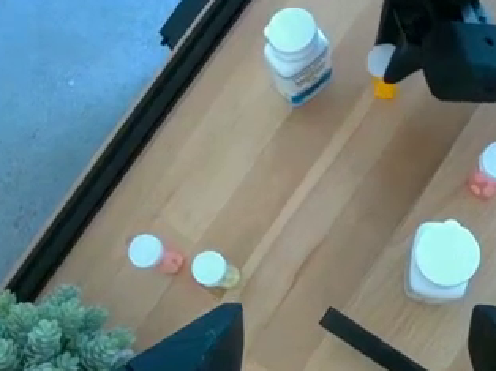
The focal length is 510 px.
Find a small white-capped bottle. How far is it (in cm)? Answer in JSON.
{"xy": [296, 51], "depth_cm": 40.3}
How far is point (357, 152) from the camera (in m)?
0.47
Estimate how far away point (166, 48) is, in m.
1.43
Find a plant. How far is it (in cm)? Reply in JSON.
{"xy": [37, 351], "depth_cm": 33.4}
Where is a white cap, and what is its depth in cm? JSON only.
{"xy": [447, 251], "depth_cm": 31.4}
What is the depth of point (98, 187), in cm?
47.6
